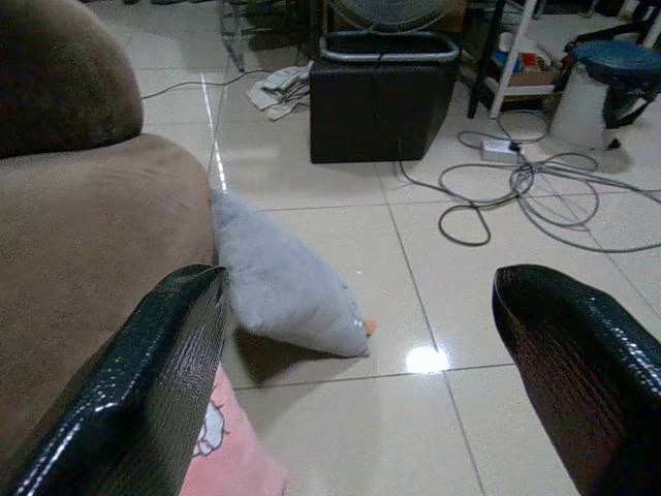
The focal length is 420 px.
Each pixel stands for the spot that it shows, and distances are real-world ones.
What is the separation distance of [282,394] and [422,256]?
0.499m

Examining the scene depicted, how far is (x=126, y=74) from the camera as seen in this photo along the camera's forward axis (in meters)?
0.768

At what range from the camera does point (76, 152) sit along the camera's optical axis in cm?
77.1

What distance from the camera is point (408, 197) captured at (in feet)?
4.125

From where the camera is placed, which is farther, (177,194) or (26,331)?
(177,194)

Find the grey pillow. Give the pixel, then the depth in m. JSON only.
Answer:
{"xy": [284, 283], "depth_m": 0.659}

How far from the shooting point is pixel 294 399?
821 millimetres

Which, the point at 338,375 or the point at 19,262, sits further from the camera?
the point at 338,375

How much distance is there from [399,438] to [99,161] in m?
0.731

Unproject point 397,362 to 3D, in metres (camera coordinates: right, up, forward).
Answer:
(0.146, -0.248, 0.877)

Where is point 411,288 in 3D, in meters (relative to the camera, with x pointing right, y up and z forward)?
(0.203, -0.109, 1.012)

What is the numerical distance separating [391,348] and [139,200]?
1.885ft

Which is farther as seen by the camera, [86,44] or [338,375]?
[338,375]

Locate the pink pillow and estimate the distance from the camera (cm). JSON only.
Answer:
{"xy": [232, 455], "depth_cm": 53.5}

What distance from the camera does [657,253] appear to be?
1093mm

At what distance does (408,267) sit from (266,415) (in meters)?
0.494

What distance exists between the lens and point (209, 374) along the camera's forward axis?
0.089 metres

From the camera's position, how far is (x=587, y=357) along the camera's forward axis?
0.068m

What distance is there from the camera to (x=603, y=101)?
1291 millimetres
